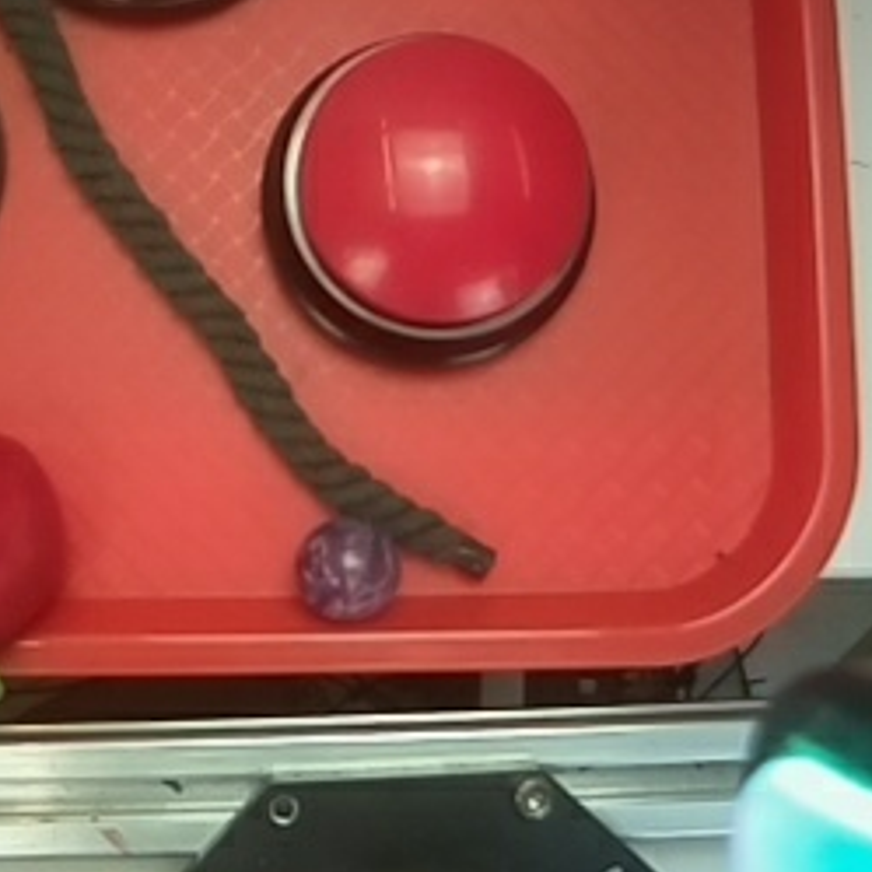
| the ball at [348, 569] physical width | 25 mm. |
